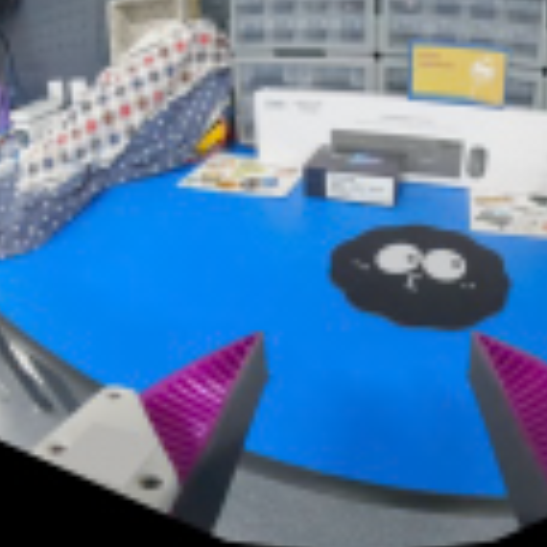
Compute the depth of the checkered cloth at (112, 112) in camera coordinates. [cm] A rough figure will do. ~70 cm
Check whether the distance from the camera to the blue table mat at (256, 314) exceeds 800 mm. Nope
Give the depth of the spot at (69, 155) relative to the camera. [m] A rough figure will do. ~0.70 m
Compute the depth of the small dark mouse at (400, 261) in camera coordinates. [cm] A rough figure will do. ~49 cm
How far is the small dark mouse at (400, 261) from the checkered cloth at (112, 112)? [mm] ~570 mm
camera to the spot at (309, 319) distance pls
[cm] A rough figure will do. ~44 cm
